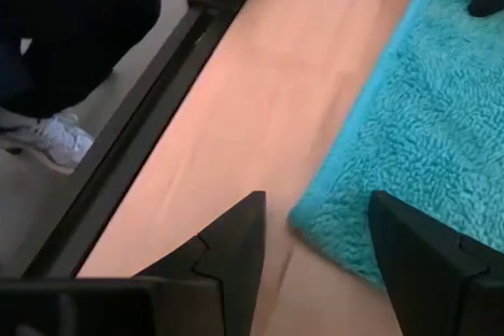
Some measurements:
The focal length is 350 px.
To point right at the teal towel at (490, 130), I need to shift 6.3 cm right and 1.5 cm up.
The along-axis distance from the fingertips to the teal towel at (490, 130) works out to 2.6 cm.
